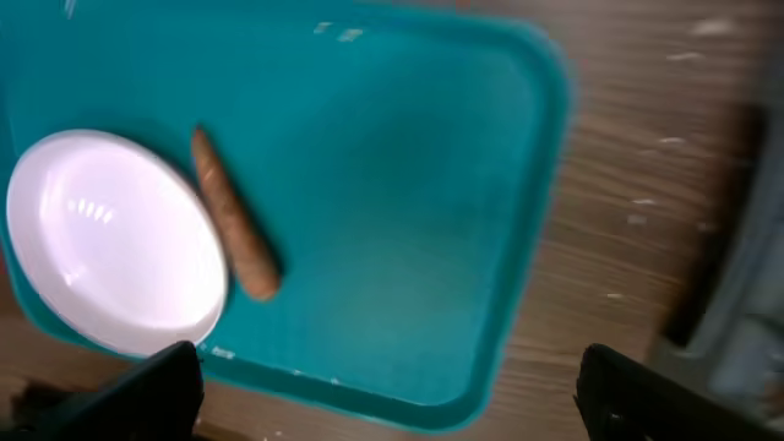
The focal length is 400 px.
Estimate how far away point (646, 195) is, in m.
0.245
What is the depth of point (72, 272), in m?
0.333
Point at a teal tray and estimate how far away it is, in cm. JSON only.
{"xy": [382, 110], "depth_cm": 25.3}
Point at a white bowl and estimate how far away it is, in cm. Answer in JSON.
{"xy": [115, 240], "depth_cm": 31.7}
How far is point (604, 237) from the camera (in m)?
0.258
